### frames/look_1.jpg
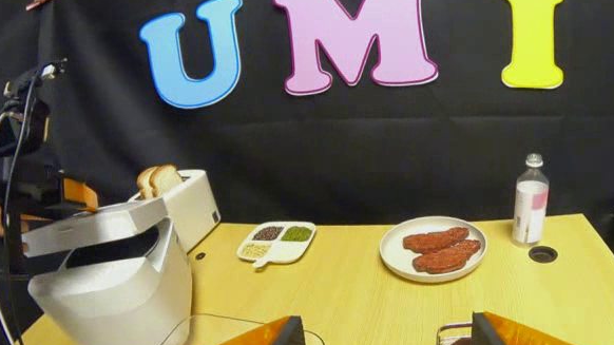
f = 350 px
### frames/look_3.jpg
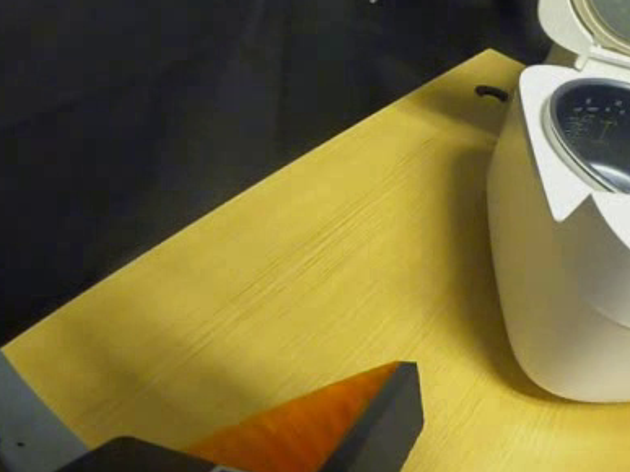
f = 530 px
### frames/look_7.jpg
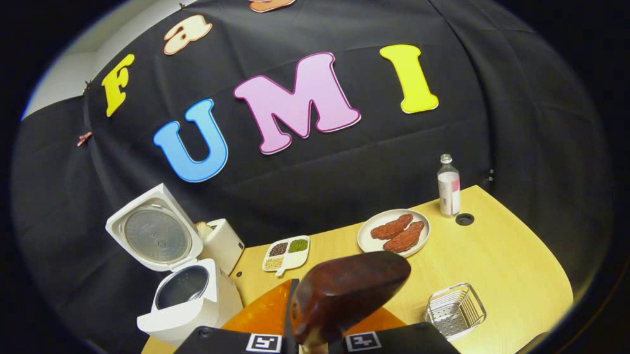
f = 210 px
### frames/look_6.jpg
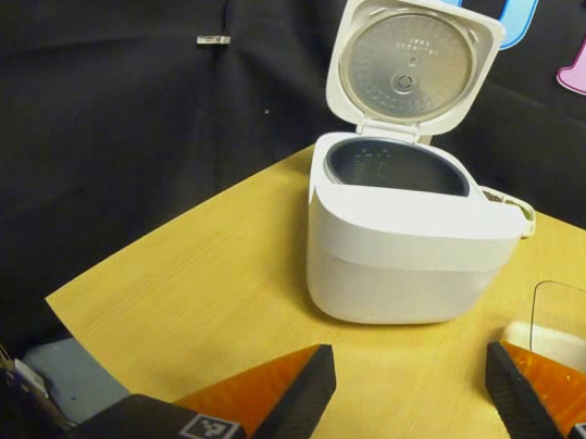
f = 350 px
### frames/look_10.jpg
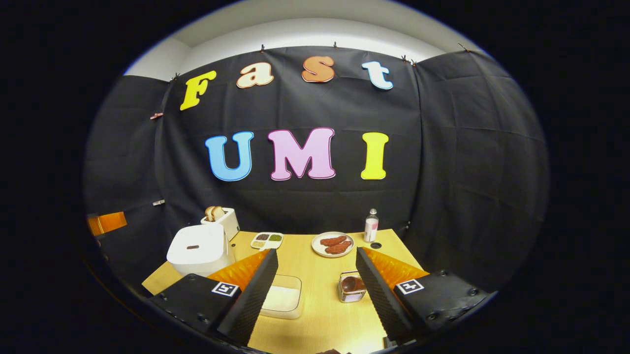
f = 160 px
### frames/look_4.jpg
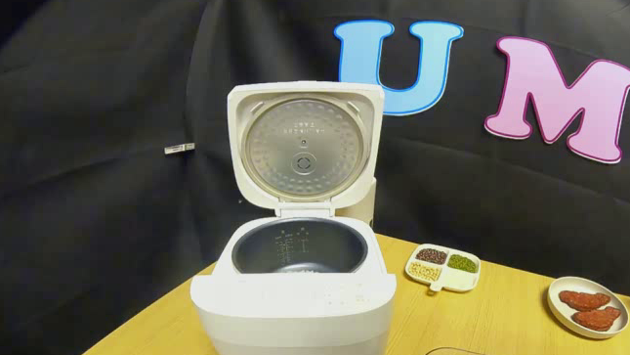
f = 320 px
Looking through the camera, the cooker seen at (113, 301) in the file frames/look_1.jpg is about 365mm away.
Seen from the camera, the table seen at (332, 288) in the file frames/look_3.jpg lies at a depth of 410mm.
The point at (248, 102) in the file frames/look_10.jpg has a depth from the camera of 740mm.
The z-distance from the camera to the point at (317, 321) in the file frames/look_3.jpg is 387mm.
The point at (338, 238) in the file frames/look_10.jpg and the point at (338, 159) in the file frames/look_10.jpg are 477mm apart.
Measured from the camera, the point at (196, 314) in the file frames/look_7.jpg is 221mm away.
